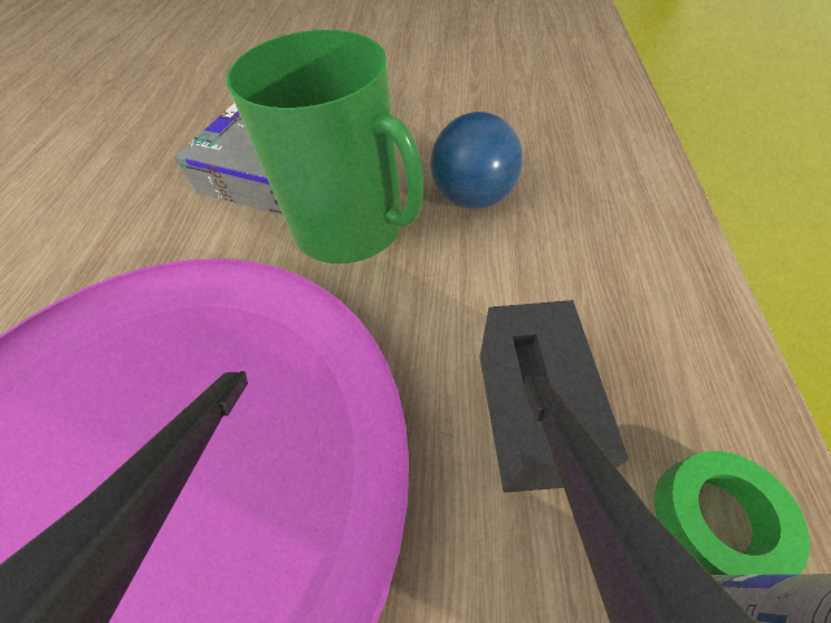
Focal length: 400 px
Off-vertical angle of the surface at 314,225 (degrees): 0 degrees
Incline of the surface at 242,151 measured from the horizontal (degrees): 0 degrees
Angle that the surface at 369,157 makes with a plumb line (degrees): 0 degrees
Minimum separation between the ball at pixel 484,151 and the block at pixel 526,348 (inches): 4 inches
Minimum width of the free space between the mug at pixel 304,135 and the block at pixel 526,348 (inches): 3 inches
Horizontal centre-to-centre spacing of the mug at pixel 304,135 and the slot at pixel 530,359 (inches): 7 inches
